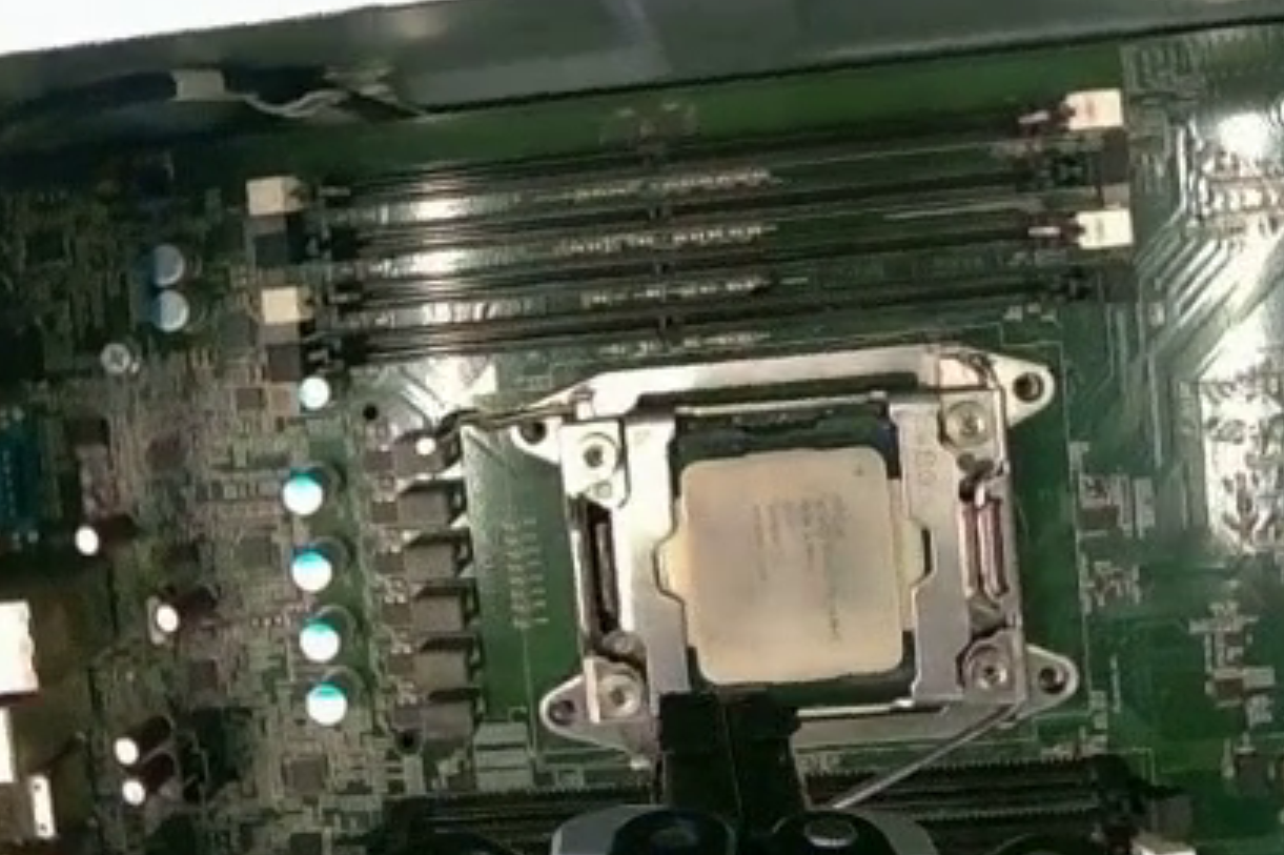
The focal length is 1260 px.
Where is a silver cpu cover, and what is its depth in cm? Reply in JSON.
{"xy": [821, 560], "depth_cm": 23.1}
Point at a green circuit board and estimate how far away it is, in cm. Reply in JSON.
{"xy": [1276, 440], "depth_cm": 23.2}
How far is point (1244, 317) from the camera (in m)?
0.231
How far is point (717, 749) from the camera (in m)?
0.141
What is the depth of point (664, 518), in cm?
23.5
